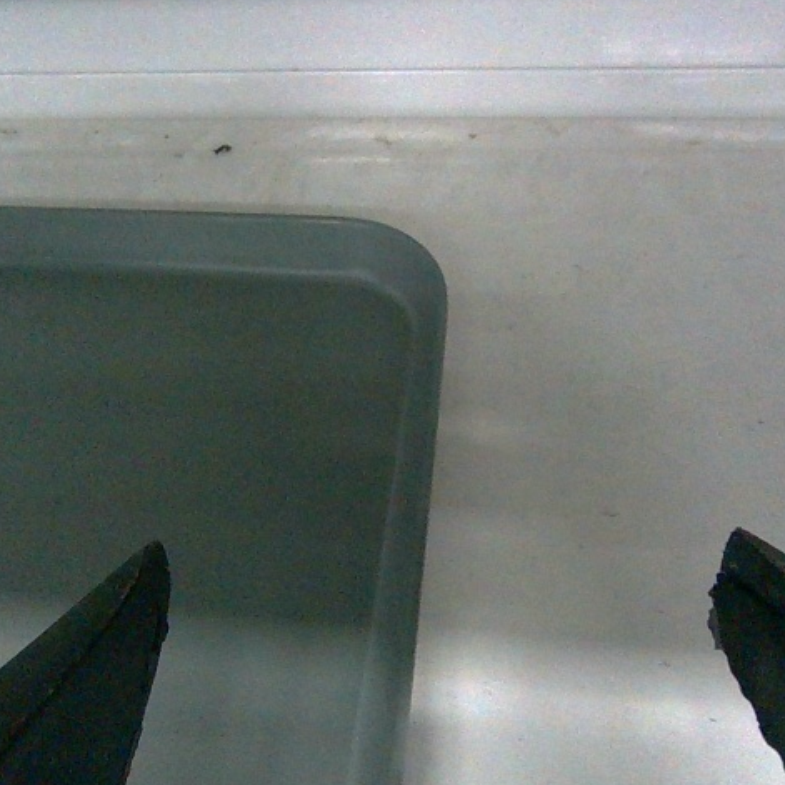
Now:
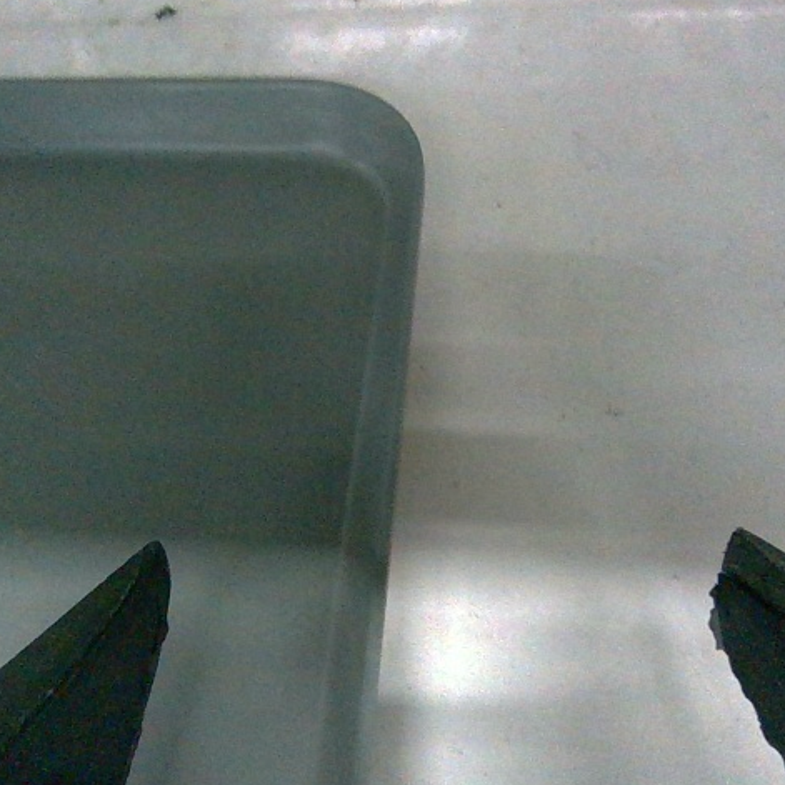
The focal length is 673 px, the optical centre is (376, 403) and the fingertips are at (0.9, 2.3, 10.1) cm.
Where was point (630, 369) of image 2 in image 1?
[624, 476]
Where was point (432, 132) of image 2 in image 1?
[453, 262]
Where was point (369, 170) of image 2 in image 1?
[397, 295]
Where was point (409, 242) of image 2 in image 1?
[432, 358]
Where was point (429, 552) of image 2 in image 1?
[449, 634]
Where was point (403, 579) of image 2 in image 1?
[426, 657]
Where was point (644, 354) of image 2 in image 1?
[636, 463]
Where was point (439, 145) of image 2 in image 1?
[459, 274]
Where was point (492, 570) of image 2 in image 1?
[504, 654]
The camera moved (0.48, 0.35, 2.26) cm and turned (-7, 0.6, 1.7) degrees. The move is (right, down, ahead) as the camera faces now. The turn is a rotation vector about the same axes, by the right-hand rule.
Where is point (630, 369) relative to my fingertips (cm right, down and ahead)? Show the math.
Match in image 1: (624, 476)
Lens distortion: small, but the shift is too small to rely on once the turn is undone
Depth ≈ 14.7 cm
Right of the camera = (x - centre x) × depth / focal length = (630 - 376) × 14.7 / 673 = 5.5 cm
Down from the camera = (y - centre y) × depth / focal length = (369 - 403) × 14.7 / 673 = -0.7 cm
From the fingertips = (right, down, depth) - fingertips = (5.5, -0.7, 14.7) - (0.9, 2.3, 10.1) = (4.6, -3.0, 4.6) cm
Between the fingers? no
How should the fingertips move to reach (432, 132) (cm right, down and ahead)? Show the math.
Match in image 1: (453, 262)
Lens distortion: small
With the camera's turn undone = (453, 262) rotated by (7, -0.6, -1.7) degrees = (443, 171)
Parallax in y = 171 - 132 = 39 px
Pixels from centre = 171 - 403 = -232 px
Depth = (focal length × move down - pixels from centre × move ahead) / parallax = (673 × 0.35 - (-232) × 2.26) / 39 = (235.55 - (-524.32)) / 39 = 759.87 / 39 = 19.5 cm
Right of the camera = (x - centre x) × depth / focal length = (432 - 376) × 19.5 / 673 = 1.6 cm
Down from the camera = (y - centre y) × depth / focal length = (132 - 403) × 19.5 / 673 = -7.9 cm
From the fingertips = (right, down, depth) - fingertips = (1.6, -7.9, 19.5) - (0.9, 2.3, 10.1) = (0.7, -10.2, 9.4) cm
Between the fingers? no
